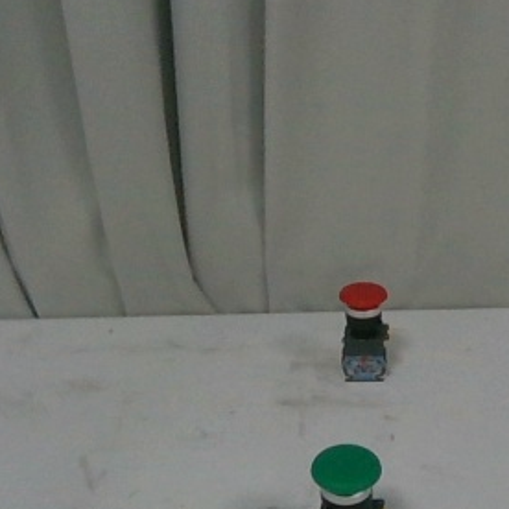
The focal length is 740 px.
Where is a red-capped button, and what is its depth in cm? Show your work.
Pixel: (362, 297)
Edge pixels: (340, 296), (386, 296)
Span in pixels = 386 - 340 = 46 px
Real span ≈ 3.6 cm
Depth = focal length × real span / span in pixels = 740 × 3.6 / 46 = 57.9 cm
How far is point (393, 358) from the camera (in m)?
0.633
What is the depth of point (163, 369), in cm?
63.0
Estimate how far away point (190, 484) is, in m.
0.504
